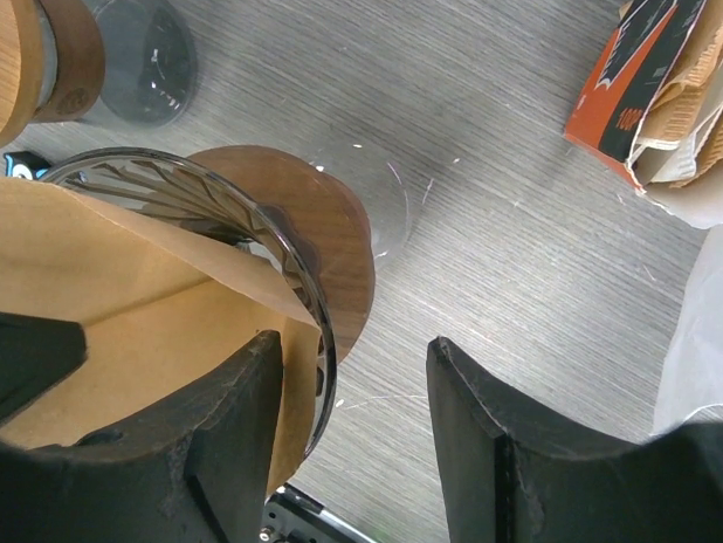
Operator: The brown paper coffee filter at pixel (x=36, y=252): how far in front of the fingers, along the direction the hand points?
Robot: 0.011 m
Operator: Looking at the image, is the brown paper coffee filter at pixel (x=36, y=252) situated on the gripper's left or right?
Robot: left
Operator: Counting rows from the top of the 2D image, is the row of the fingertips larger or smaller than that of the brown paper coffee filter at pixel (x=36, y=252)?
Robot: larger
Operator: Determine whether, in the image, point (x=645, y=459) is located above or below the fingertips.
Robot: below
